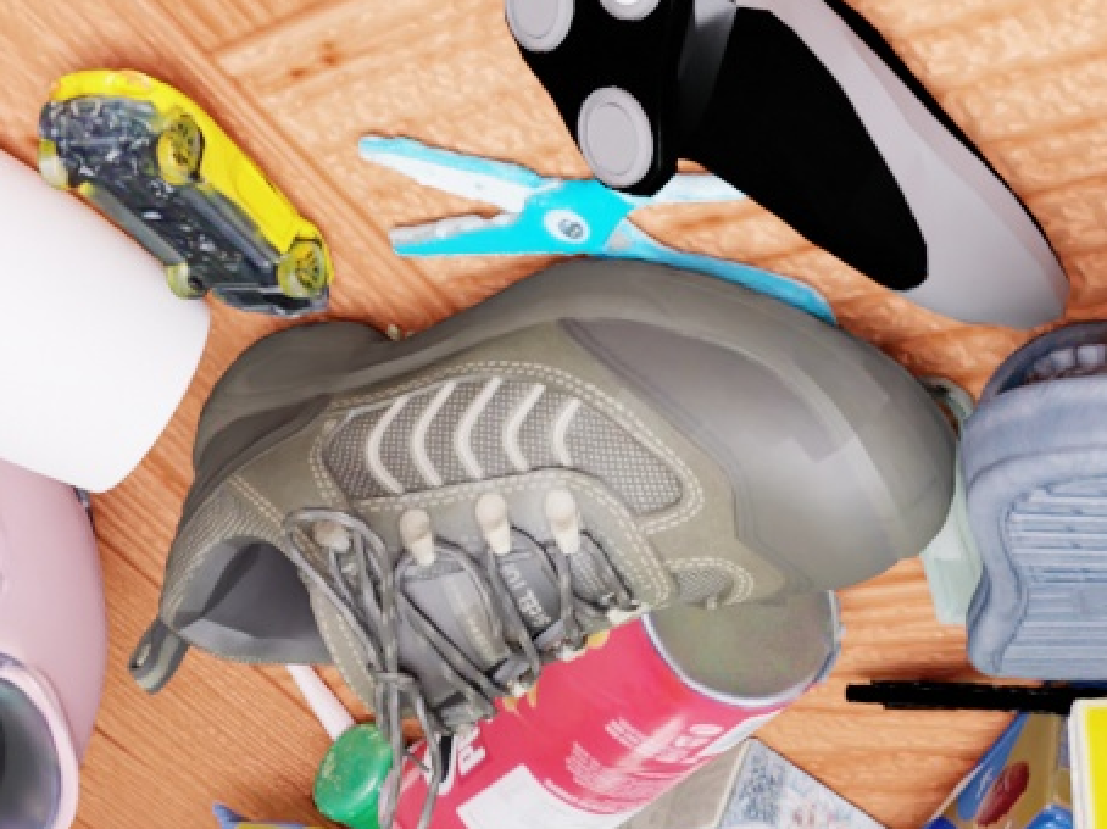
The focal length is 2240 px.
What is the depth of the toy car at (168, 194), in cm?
61.9
